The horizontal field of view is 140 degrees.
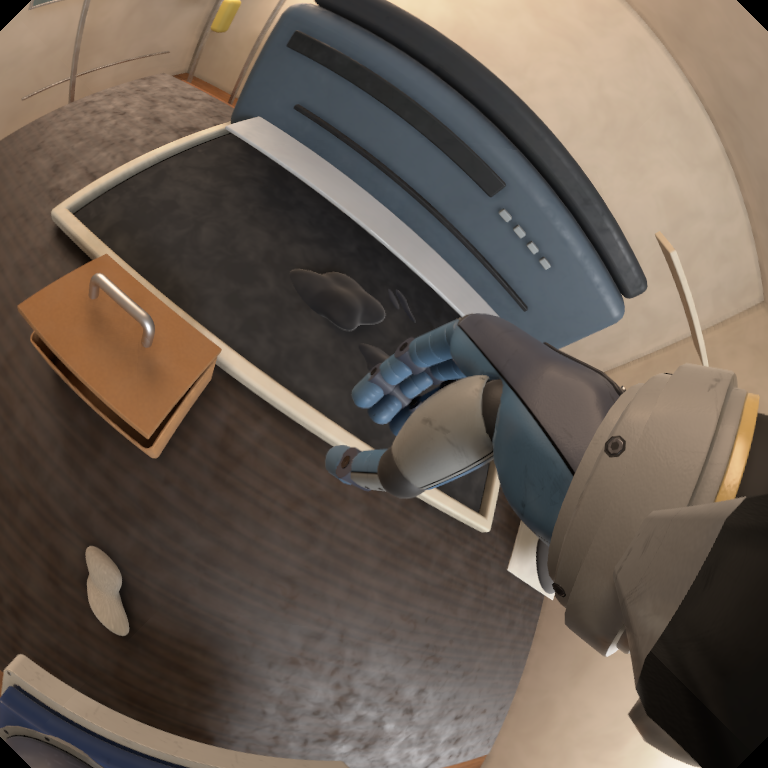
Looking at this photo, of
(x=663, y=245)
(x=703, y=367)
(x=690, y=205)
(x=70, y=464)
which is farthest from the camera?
(x=690, y=205)

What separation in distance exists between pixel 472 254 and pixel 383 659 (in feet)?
2.955

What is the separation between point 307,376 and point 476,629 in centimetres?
68.9

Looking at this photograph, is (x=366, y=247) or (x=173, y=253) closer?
(x=173, y=253)

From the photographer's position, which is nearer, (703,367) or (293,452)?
(703,367)

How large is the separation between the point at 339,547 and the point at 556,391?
0.502 metres

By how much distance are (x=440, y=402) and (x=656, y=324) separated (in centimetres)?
318.6

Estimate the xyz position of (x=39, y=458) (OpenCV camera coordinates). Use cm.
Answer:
(-47.8, 10.3, 23.6)

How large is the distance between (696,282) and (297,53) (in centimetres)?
302.0

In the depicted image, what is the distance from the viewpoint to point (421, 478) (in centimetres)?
9.0

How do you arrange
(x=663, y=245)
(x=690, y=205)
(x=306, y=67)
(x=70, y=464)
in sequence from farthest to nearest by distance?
1. (x=690, y=205)
2. (x=663, y=245)
3. (x=306, y=67)
4. (x=70, y=464)

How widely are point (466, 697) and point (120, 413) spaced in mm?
899

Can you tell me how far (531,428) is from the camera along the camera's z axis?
62 mm

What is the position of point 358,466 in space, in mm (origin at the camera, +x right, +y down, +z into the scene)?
(-9, 31, 113)

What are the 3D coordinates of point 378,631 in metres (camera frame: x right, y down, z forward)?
(-0.010, 0.447, 0.445)

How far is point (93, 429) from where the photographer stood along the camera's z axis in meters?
0.305

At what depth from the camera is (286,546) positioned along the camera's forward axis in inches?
16.64

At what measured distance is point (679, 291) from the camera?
3.549 ft

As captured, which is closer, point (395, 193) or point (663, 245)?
point (395, 193)

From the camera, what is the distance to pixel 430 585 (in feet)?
1.774

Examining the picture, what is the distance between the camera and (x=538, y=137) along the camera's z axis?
44.9cm

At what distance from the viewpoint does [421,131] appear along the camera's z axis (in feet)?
1.639

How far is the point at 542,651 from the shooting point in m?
1.515
